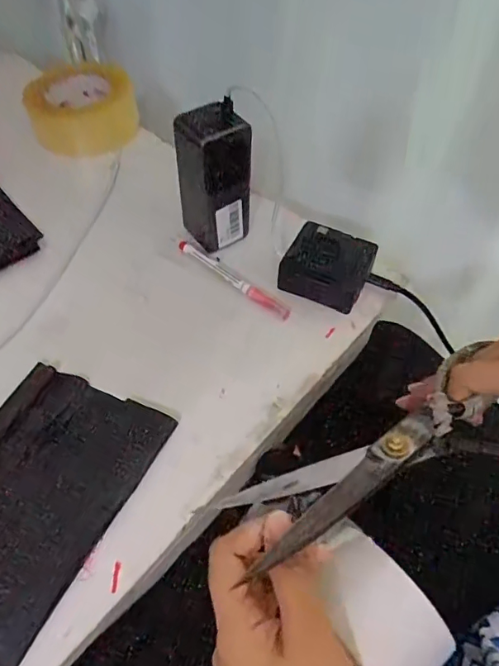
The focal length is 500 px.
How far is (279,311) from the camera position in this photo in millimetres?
470

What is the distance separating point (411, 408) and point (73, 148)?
1.659 feet

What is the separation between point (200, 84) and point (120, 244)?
0.616 metres

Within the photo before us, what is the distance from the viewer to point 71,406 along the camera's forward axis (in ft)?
1.328

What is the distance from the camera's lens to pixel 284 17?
63.8 centimetres

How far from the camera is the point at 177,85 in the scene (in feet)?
3.406

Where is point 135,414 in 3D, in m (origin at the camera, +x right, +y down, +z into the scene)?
(-0.090, 0.065, 0.401)

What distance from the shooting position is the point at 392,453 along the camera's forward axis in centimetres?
28.4

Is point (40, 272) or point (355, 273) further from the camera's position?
point (40, 272)

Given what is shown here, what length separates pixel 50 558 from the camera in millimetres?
336

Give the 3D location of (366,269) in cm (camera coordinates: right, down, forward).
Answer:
(11.0, -6.0, 47.5)

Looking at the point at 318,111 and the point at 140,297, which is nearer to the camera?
the point at 140,297

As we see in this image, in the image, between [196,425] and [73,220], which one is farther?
[73,220]

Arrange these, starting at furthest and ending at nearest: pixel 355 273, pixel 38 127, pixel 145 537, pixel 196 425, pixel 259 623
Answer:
pixel 38 127 > pixel 355 273 > pixel 196 425 > pixel 145 537 > pixel 259 623

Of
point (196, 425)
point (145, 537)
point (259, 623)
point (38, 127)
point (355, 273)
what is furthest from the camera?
point (38, 127)

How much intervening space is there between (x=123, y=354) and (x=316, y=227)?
0.719 feet

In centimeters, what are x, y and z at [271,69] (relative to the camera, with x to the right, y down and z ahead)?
(3.5, -41.9, 80.3)

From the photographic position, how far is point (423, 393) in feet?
1.170

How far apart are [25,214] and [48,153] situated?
0.338 ft

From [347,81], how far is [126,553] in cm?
64.8

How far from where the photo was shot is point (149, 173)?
0.567 m

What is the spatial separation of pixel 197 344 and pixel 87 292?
14.4cm

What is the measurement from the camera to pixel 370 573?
27.0 cm
